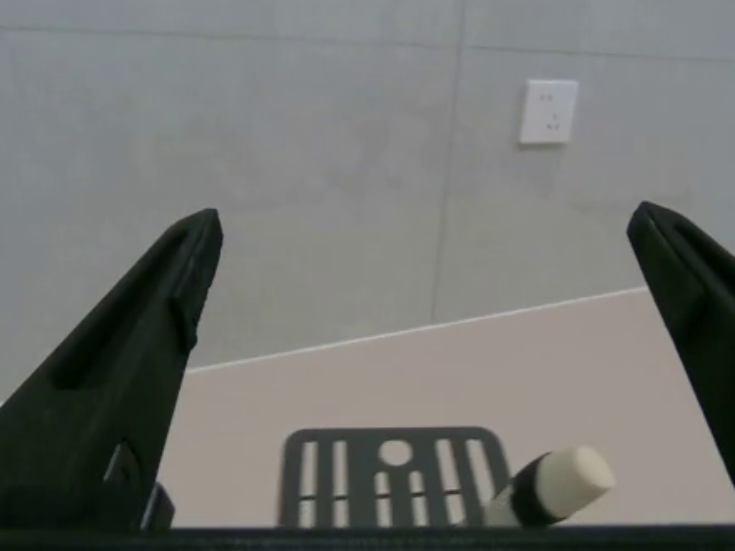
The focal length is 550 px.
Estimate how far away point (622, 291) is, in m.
0.987
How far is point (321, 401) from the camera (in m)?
0.649
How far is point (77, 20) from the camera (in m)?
0.496
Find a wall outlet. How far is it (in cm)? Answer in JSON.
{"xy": [548, 112], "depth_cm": 76.0}
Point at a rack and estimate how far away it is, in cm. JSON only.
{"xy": [359, 476], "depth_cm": 27.6}
